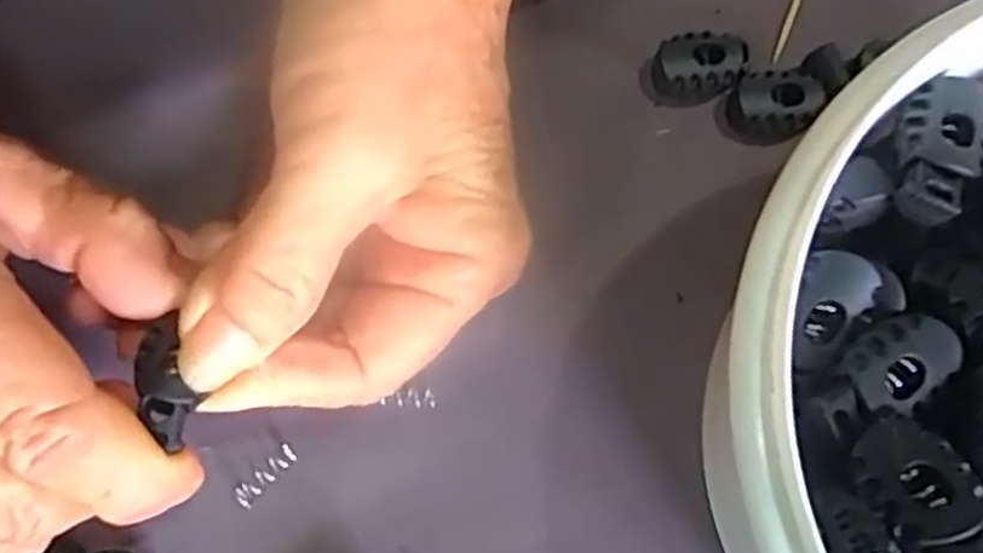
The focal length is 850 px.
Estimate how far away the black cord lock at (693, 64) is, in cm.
22.5
